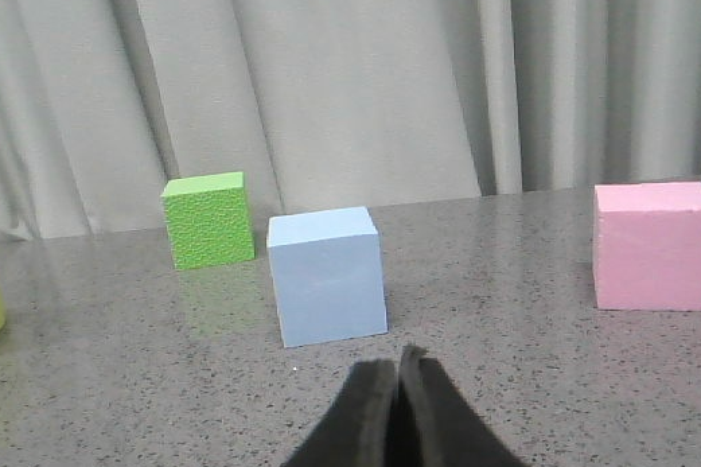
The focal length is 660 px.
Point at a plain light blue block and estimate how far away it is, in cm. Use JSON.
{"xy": [324, 276], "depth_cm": 36.1}
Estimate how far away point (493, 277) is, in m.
0.44
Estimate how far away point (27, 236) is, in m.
0.65
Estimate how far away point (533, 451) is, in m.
0.26
